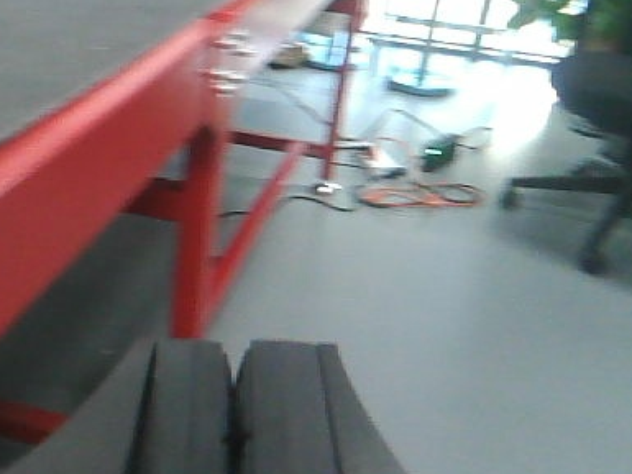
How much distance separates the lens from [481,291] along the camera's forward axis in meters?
2.00

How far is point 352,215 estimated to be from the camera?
228.4cm

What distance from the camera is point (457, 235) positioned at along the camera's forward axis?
2239 mm

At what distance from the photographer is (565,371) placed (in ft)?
5.74

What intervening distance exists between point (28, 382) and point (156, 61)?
0.98m

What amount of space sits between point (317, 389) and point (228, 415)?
0.040ft

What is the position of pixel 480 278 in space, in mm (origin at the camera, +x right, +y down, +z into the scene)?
(397, 100, 2052)

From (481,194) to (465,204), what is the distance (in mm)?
114

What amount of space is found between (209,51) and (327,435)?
74.6 cm

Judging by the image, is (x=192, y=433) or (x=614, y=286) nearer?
(x=192, y=433)

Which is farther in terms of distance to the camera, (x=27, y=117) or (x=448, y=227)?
(x=448, y=227)

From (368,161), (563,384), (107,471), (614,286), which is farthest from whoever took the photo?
(368,161)

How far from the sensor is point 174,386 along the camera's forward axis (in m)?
0.11

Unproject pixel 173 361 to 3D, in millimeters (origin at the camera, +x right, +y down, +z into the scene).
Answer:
(-20, 17, 111)

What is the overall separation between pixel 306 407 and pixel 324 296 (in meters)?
1.80

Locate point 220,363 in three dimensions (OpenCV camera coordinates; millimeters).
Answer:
(-13, 18, 114)

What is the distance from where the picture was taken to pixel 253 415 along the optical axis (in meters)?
0.10

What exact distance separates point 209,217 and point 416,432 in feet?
2.24

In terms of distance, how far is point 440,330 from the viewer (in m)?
1.83

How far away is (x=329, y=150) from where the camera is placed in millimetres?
2382

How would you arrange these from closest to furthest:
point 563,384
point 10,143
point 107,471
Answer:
point 107,471, point 10,143, point 563,384

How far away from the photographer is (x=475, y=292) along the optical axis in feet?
6.51

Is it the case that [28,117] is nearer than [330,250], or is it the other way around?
[28,117]
